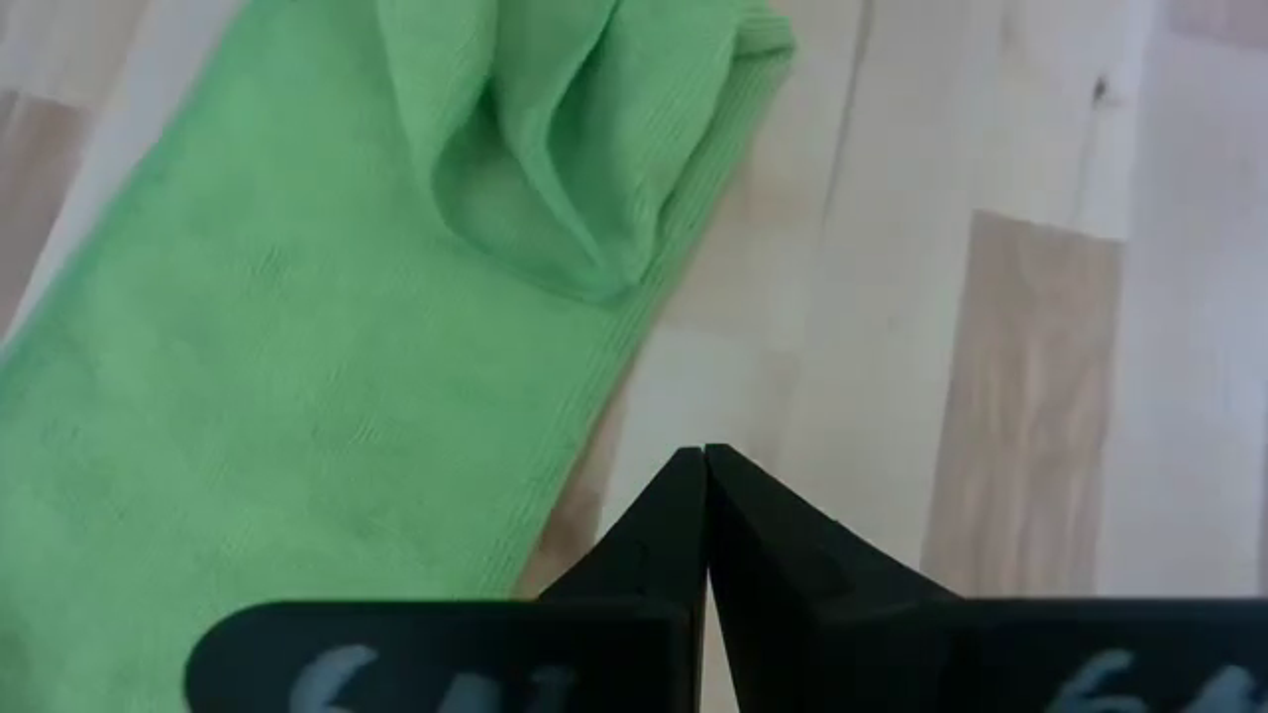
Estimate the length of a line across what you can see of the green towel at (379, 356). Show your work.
Physical size ~ 15.5 cm
Opposite edges: (109, 212), (574, 461)
Apparent size = sqrt((574 - 109)**2 + (461 - 212)**2) = 527 px
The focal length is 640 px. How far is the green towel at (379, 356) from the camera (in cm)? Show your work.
Distance = focal length * physical size / apparent size = 640 * 15.5 / 527 = 18.8 cm
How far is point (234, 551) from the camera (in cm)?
16.9
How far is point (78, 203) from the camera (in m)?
0.19
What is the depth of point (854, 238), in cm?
18.8
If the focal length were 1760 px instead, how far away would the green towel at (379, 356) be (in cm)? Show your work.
Distance = focal length * physical size / apparent size = 1760 * 15.5 / 527 = 51.8 cm
